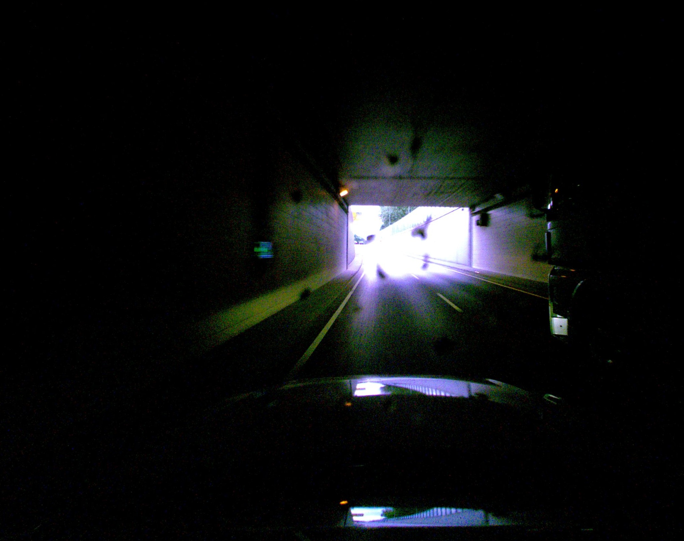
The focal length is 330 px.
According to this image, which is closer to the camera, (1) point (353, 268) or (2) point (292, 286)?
(2) point (292, 286)

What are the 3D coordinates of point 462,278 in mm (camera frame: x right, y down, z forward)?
(6148, 441, 16208)

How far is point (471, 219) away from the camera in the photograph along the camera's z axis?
22.4 meters

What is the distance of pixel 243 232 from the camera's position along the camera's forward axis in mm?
5791

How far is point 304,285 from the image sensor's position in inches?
397

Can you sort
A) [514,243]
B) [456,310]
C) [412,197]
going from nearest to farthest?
1. [456,310]
2. [514,243]
3. [412,197]

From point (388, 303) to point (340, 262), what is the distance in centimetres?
956

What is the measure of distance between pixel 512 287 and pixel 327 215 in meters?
8.10

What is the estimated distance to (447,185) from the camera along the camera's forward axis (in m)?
15.4

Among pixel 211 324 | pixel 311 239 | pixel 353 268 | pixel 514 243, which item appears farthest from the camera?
pixel 353 268

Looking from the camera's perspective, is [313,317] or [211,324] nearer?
[211,324]

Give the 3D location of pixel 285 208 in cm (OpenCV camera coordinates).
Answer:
(-135, -148, 807)

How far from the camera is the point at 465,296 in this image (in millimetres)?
10389

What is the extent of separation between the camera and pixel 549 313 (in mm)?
4518

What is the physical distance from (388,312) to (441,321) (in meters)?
1.64

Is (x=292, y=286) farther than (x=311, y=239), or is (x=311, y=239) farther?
(x=311, y=239)

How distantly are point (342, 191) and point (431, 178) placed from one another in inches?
215

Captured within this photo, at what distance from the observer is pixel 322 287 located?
12.8m

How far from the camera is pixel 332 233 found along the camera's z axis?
15.7 metres

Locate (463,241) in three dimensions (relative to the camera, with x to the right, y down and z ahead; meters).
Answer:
(9.86, -2.32, 25.62)

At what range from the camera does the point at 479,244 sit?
68.2ft

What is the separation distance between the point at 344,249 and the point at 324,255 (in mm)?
7646

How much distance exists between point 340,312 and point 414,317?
6.47 ft
